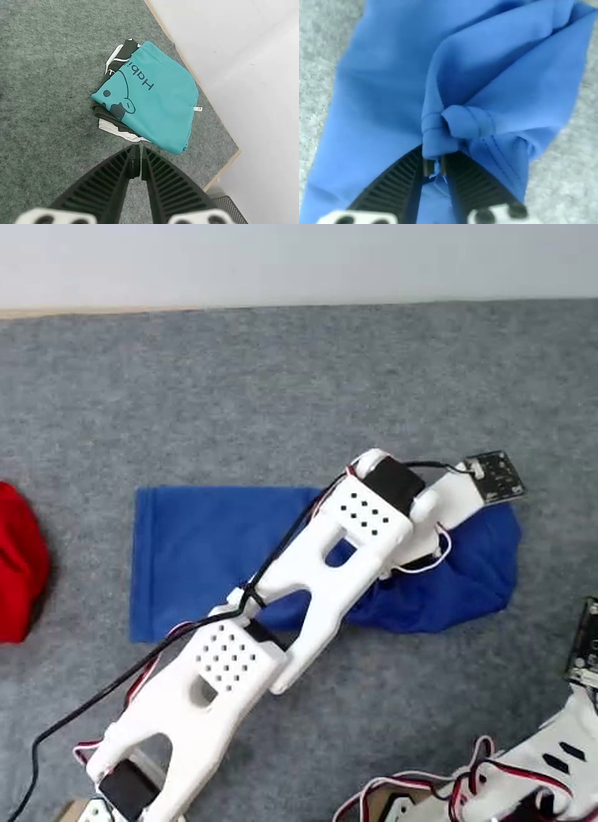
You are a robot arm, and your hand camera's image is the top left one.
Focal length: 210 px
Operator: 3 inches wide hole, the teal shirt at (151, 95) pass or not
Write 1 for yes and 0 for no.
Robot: 0
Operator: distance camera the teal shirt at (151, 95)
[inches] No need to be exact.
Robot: 13
